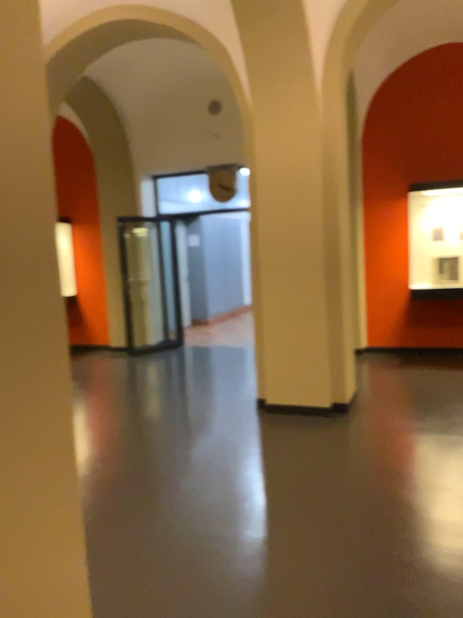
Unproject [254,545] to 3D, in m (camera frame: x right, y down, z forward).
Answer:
(0.12, 1.17, 2.75)

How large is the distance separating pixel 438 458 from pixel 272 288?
1846 mm

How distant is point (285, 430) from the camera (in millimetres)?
4383

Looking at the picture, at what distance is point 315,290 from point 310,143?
4.01ft

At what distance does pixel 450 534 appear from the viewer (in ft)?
9.03

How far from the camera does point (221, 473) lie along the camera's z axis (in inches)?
142

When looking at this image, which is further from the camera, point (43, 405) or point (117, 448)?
point (117, 448)

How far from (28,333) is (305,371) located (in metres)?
3.92

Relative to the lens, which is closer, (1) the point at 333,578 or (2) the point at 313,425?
(1) the point at 333,578

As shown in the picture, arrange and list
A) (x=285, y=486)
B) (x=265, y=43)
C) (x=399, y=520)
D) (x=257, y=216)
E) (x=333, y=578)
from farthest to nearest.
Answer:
(x=257, y=216), (x=265, y=43), (x=285, y=486), (x=399, y=520), (x=333, y=578)

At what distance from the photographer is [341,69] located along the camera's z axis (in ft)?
14.5

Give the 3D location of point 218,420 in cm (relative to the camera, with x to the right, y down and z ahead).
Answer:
(-10, 95, 470)

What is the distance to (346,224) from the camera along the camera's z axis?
453 cm

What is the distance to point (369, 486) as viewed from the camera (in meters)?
3.32

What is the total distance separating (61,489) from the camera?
1.05 meters

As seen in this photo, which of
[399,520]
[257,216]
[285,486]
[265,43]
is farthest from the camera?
[257,216]

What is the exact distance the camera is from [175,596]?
2.38 metres

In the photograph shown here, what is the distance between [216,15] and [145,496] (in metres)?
3.59

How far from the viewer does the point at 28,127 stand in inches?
39.1

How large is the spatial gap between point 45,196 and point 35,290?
0.57 feet

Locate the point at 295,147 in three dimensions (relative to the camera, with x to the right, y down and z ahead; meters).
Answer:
(0.53, -1.32, 4.49)

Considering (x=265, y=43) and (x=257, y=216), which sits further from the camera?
(x=257, y=216)

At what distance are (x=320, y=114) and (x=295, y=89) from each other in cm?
31
